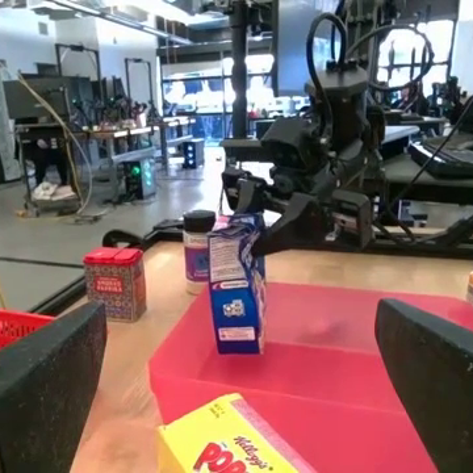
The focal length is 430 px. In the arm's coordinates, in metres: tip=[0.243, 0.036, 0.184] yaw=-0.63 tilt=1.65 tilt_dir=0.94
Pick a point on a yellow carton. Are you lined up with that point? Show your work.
Yellow carton: at (220, 439)
Spot straight below the gripper: below the picture
Gap right in the picture ≈ -0.005 m
Gap up in the picture ≈ 0.037 m
Picture right, in the arm's axes = (cos(yaw), sin(yaw)) = (cos(-0.63), sin(-0.63)) = (0.808, -0.589)
Picture up, in the arm's axes = (-sin(yaw), cos(yaw)) = (0.589, 0.808)
Move = gap right × picture right + gap up × picture up = -0.005 × (0.808, -0.589) + 0.037 × (0.589, 0.808) = (0.018, 0.033) m
Goal = tip + move = (0.243, 0.036) + (0.018, 0.033) = (0.261, 0.069) m
Length of the move = √(0.018² + 0.033²) = 0.038 m
Lined up (within 0.02 m)? 0.038 ≥ 0.02, so no
